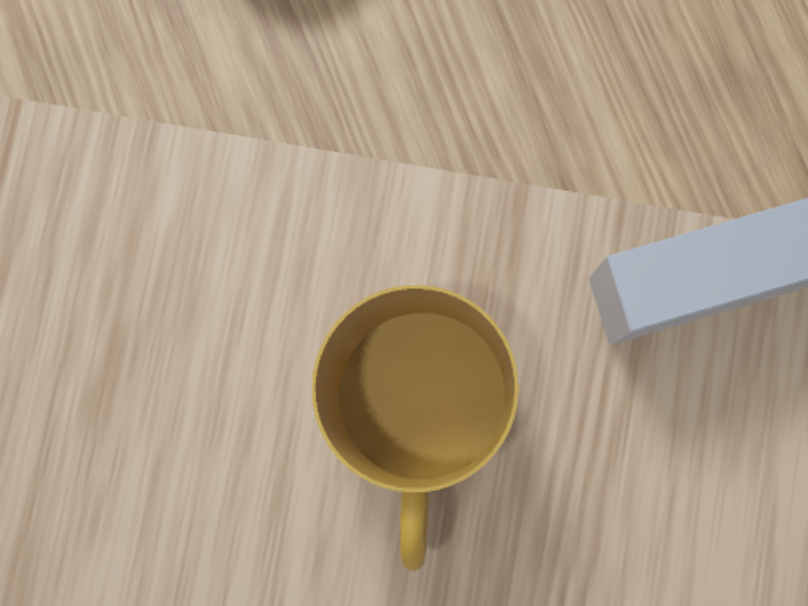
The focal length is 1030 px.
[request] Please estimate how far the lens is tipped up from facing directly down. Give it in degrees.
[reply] 8
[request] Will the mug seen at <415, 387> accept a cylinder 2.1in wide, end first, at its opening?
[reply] Yes
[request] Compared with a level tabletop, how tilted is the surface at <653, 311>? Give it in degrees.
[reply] 0
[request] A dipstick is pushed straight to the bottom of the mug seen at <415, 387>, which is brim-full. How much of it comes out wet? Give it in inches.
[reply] 3.1
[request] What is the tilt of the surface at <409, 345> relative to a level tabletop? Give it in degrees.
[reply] 0
